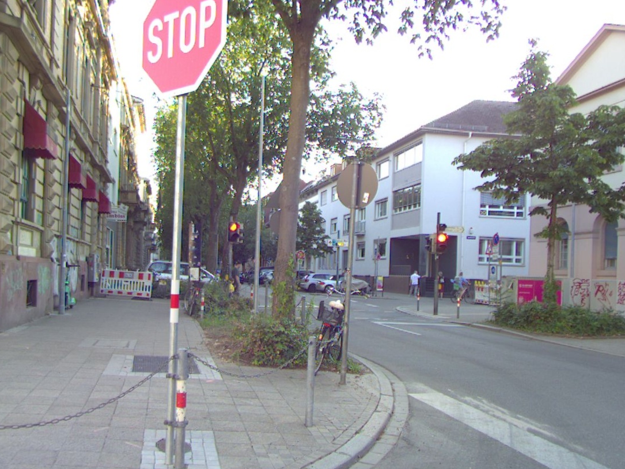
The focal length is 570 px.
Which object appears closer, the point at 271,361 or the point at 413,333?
the point at 271,361

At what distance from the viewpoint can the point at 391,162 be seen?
1755 inches

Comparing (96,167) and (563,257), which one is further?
(563,257)

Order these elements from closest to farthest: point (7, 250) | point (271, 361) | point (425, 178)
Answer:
point (271, 361) → point (7, 250) → point (425, 178)

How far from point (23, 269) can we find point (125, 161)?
106ft

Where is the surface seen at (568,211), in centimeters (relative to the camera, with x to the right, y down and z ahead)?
(1052, -84, 2535)

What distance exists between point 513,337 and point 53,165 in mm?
12712

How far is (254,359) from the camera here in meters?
7.95

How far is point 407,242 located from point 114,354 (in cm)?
3821

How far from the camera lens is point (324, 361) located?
8.37 meters

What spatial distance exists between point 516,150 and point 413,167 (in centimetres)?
2276

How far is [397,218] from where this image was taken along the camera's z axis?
4270 cm

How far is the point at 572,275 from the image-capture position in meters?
21.2

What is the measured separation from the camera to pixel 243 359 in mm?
8031

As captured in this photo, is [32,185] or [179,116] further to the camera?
[32,185]

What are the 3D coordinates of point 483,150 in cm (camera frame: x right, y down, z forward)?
(501, -238, 1794)

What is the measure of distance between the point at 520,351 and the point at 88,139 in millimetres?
17227

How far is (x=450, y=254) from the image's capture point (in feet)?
131

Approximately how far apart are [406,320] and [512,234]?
24.9 m

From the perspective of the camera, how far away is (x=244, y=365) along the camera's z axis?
7.74 m

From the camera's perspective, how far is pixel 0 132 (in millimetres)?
9268

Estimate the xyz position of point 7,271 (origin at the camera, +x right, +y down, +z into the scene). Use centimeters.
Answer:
(-551, 64, 963)

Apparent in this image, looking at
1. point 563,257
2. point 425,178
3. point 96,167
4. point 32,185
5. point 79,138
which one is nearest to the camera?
point 32,185
